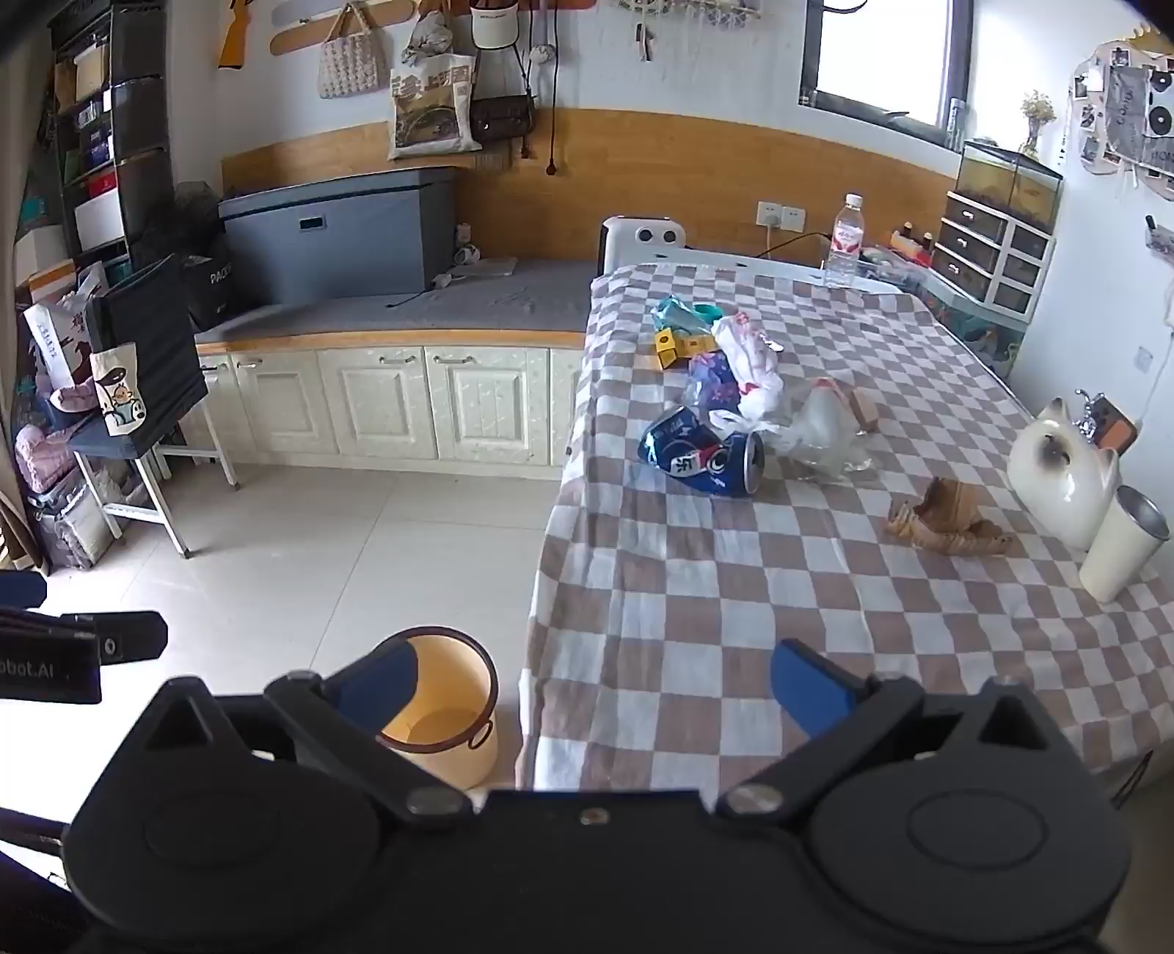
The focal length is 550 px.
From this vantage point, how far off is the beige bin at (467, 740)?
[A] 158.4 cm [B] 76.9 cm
B
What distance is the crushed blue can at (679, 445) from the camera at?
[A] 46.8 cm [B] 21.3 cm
A
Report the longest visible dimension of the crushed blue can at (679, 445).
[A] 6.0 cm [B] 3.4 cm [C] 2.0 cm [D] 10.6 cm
D
